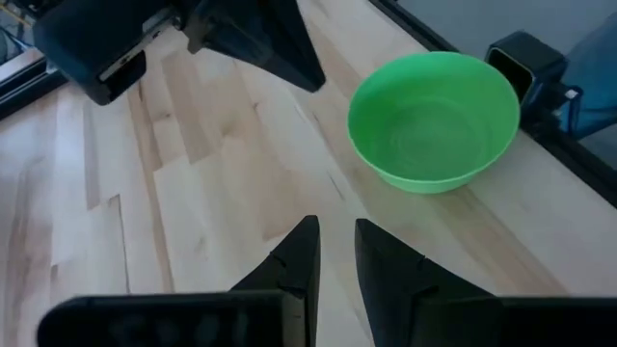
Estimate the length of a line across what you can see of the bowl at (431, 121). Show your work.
Real span ~ 11.6 cm
Opposite edges: (370, 165), (496, 69)
Span in pixels = sqrt((496 - 370)**2 + (165 - 69)**2) = 158 px
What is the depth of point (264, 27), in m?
0.17
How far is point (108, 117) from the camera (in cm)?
41.6
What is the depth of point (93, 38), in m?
0.12
